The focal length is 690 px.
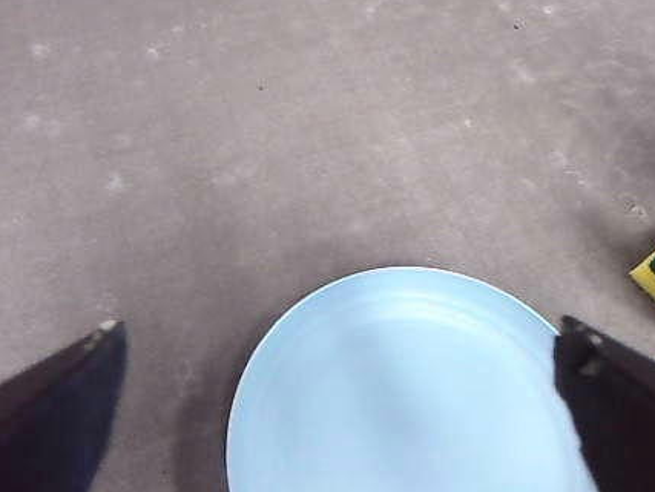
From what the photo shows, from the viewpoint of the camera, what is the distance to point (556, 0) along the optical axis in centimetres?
61.1

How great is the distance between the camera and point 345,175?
48.5 centimetres

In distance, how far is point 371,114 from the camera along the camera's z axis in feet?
1.703

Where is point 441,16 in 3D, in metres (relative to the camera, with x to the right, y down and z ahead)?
(0.098, -0.199, 0.589)

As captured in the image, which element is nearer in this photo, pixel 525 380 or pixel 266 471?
pixel 266 471

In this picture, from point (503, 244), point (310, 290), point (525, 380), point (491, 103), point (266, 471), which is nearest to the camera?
point (266, 471)

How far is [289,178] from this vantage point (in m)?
0.480

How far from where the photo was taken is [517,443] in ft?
1.261

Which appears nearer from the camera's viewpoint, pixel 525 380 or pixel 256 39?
pixel 525 380

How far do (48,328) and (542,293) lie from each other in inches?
11.78

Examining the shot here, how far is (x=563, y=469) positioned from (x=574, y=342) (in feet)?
0.945

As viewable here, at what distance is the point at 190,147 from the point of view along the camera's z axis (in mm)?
488

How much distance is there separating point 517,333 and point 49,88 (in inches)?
14.54

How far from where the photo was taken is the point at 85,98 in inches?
19.92

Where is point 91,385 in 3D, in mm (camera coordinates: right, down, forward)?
(-38, 22, 114)

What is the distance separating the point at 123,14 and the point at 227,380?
0.327 m

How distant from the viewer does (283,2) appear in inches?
22.94

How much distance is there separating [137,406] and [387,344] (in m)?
0.143

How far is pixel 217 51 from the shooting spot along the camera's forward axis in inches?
21.41

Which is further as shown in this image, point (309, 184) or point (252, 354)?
point (309, 184)

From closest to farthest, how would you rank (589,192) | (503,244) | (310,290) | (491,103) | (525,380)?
(525,380), (310,290), (503,244), (589,192), (491,103)

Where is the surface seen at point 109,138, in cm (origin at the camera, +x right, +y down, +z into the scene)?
(-15.2, -7.5, 48.8)

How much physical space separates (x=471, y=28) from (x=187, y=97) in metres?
0.249
